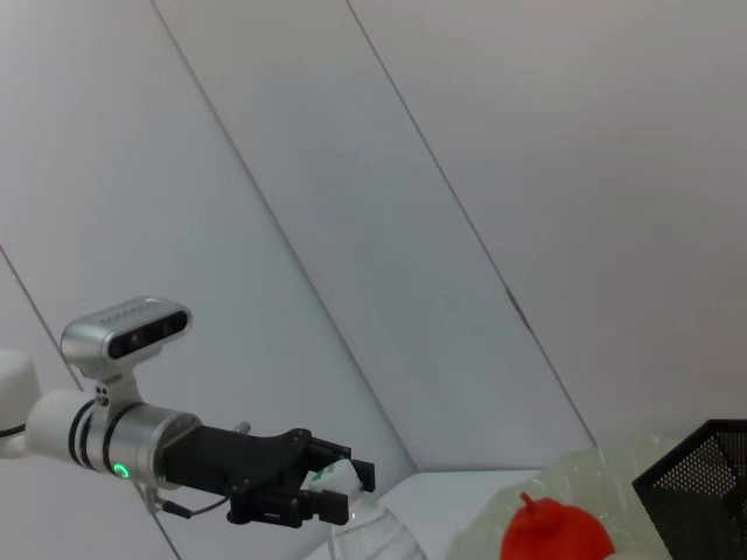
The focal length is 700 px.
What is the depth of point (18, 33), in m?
0.937
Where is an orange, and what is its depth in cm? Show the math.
Position in the image: (556, 537)
Endpoints: (508, 526), (601, 526)
Size in the image = 601 - 508 = 93 px
Physical size ~ 6.9 cm
Depth = focal length * physical size / size in the image = 700 * 6.9 / 93 = 51.9 cm
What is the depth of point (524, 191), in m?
0.643
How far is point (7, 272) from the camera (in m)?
0.886
